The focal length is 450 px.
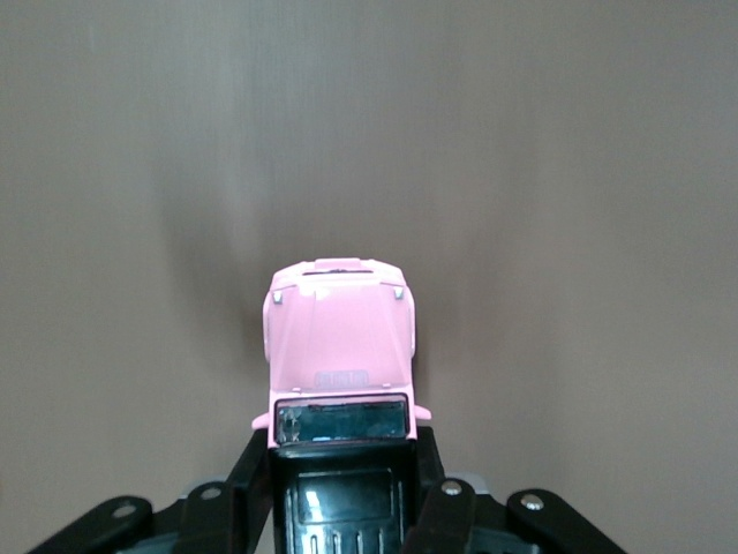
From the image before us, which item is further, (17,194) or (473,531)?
(17,194)

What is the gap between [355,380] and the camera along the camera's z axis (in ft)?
0.462

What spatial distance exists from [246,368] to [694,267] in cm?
18.3

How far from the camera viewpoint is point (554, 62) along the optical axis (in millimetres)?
168

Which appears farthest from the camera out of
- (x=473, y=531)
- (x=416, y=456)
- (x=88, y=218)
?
(x=88, y=218)

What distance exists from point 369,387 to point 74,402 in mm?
111

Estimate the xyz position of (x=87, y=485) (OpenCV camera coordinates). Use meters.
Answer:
(-0.107, 0.076, 0.165)

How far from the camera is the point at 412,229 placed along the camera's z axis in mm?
169

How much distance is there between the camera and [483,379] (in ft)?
0.579

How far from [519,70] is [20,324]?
20.5 cm

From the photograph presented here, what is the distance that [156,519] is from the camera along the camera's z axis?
0.367 feet

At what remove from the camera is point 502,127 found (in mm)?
168

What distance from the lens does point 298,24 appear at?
15.8cm

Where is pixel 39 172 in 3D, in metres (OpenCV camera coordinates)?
(-0.116, -0.038, 0.155)

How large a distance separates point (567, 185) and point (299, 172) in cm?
10.3

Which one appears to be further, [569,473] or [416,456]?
[569,473]

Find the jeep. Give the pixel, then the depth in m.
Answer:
[339, 336], 0.139 m

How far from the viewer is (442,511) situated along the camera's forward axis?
0.337 feet
